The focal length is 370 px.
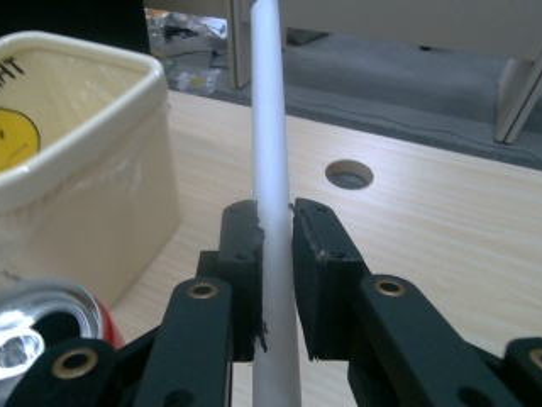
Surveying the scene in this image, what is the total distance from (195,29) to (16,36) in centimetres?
234.6

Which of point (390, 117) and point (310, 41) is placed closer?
point (390, 117)

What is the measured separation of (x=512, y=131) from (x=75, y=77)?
5.389 feet

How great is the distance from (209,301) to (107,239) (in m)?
0.207

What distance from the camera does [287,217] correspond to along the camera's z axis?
0.100m

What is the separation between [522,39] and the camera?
1.333 metres

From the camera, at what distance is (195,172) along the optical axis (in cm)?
39.9

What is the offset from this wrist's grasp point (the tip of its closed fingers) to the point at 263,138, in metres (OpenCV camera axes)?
(-0.002, -0.027, 0.004)

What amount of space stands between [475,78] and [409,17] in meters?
0.748

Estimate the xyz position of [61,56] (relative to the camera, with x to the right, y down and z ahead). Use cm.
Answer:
(-17.3, -12.2, 29.0)

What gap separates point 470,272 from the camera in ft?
1.027

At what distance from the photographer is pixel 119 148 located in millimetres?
225

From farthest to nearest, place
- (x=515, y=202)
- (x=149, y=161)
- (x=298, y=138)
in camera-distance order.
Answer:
(x=298, y=138)
(x=515, y=202)
(x=149, y=161)

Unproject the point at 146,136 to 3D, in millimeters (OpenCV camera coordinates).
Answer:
(-86, -46, 249)

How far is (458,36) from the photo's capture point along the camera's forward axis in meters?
1.395

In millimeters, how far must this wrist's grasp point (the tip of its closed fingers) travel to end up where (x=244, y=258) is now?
37

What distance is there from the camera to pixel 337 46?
2.226m

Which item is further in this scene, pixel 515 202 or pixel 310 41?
pixel 310 41

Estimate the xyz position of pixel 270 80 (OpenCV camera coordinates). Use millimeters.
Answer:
(-1, -45, 136)

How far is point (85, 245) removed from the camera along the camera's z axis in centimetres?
22.7

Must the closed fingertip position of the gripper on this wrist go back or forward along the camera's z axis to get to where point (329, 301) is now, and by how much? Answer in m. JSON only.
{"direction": "back", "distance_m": 0.038}

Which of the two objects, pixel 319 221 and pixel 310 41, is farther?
pixel 310 41

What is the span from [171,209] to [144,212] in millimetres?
42

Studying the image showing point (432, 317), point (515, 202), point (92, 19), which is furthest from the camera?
point (92, 19)

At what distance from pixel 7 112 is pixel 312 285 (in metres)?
0.332

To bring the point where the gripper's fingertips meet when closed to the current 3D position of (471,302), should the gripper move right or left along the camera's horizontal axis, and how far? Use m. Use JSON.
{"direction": "right", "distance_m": 0.153}

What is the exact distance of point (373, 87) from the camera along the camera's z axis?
1882 mm
